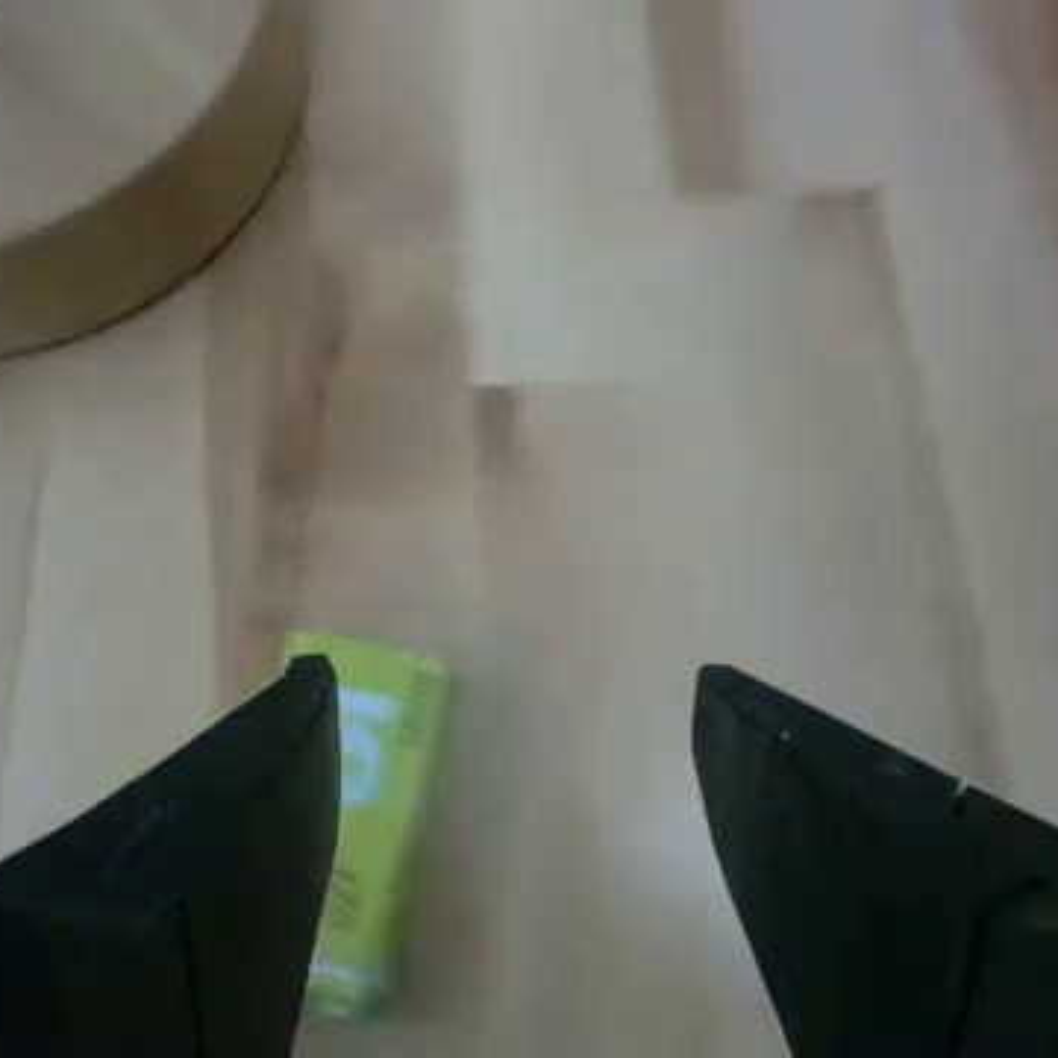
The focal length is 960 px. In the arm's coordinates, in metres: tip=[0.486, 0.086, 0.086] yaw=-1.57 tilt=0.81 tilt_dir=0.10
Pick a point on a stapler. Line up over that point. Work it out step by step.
Stapler: at (368, 830)
Spot straight below the gripper: (531, 825)
Gap right in the picture ≈ -0.028 m
Gap up in the picture ≈ -0.004 m
Picture right, in the arm's axes = (cos(yaw), sin(yaw)) = (cos(-1.57), sin(-1.57)) = (0.001, -1.000)
Picture up, in the arm's axes = (-sin(yaw), cos(yaw)) = (1.000, 0.001)
Move = gap right × picture right + gap up × picture up = -0.028 × (0.001, -1.000) + (-0.004) × (1.000, 0.001) = (-0.004, 0.028) m
New position = tip + move = (0.486, 0.086) + (-0.004, 0.028) = (0.482, 0.114) m
Length of the move = √((-0.004)² + 0.028²) = 0.028 m
Already lined up (within 0.02 m)? 0.028 ≥ 0.02, so no
